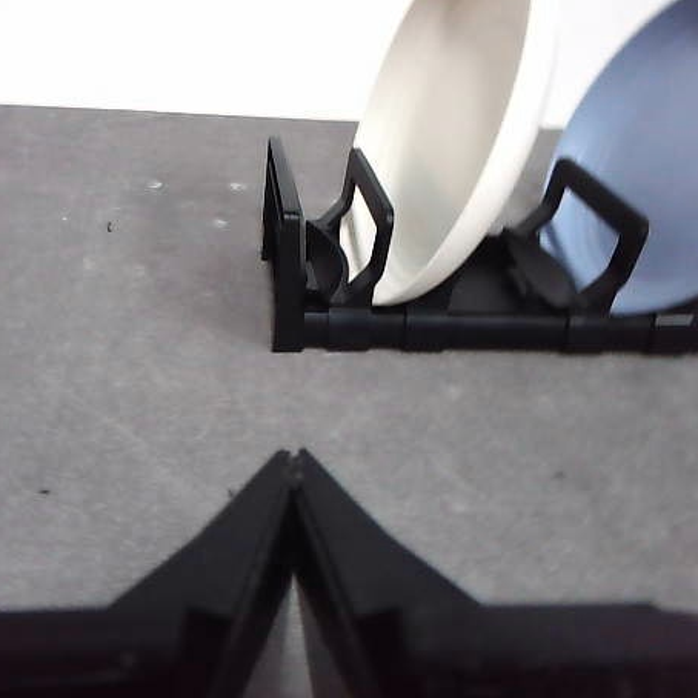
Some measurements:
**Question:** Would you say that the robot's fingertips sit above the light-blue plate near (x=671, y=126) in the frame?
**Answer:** no

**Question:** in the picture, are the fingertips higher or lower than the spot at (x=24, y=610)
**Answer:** higher

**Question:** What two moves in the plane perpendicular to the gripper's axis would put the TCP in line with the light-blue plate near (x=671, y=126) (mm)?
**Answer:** right by 231 and up by 38

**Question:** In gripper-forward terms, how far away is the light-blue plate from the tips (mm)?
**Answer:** 341

